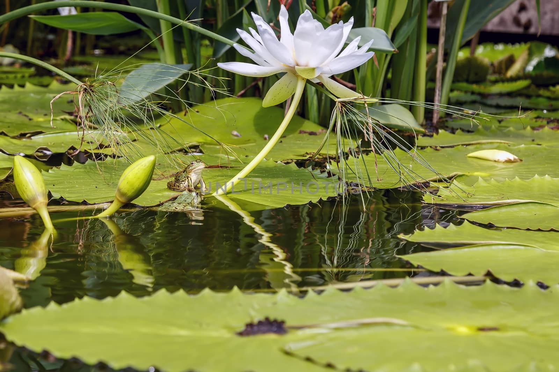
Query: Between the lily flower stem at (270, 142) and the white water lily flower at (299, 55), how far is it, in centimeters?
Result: 10.0 centimeters or so.
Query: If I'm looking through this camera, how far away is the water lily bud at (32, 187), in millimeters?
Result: Somewhere near 771 millimeters.
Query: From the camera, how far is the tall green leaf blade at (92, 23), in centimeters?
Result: Approximately 121.8 centimeters.
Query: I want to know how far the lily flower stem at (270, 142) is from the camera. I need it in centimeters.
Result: 85.1 centimeters.
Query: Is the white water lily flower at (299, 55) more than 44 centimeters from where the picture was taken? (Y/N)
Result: Y
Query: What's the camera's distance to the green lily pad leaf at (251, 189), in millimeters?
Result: Estimated at 922 millimeters.
